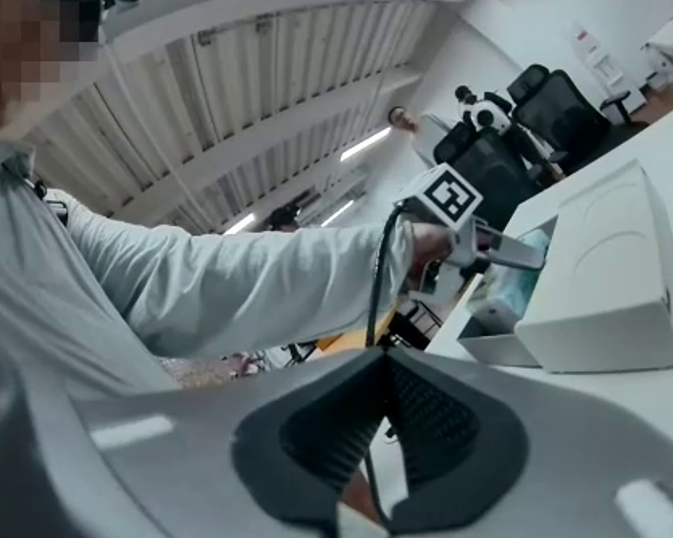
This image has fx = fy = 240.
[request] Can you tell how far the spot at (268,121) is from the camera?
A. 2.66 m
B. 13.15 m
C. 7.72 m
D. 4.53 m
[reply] A. 2.66 m
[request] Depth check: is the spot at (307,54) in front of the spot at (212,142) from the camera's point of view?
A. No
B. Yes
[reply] B. Yes
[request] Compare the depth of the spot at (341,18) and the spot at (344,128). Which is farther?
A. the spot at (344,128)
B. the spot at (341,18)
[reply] A. the spot at (344,128)
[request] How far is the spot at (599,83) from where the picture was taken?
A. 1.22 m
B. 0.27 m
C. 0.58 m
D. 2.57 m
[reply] A. 1.22 m
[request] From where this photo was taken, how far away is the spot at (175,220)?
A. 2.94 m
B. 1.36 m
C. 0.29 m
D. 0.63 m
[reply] A. 2.94 m
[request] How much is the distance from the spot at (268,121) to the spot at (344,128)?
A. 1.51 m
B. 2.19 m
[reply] A. 1.51 m
